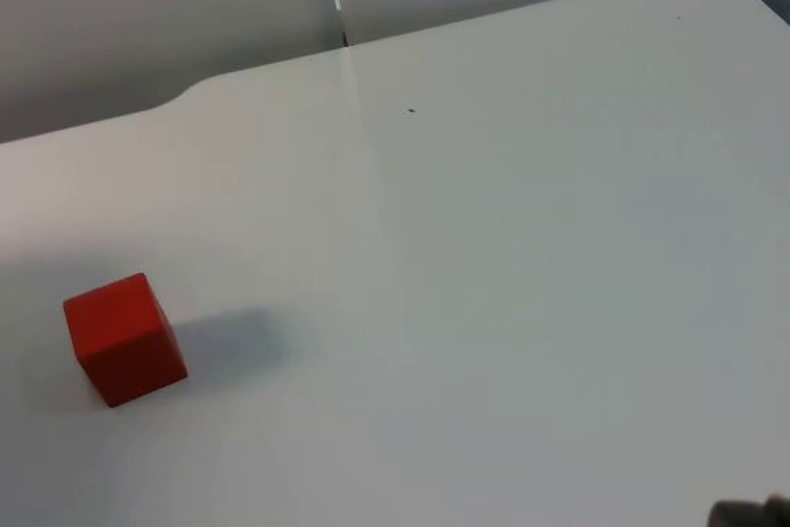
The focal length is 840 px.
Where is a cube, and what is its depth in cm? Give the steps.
Location: (125, 340)
Edge pixels: (101, 287), (144, 394)
Size in the image = √((144 − 101)² + (394 − 287)²) = 115 px
Real size ≈ 6.8 cm
Depth = focal length × real size ÷ size in the image = 840 × 6.8 ÷ 115 = 49.7 cm
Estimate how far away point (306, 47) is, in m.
0.78
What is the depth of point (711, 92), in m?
0.67
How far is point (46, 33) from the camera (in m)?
0.71
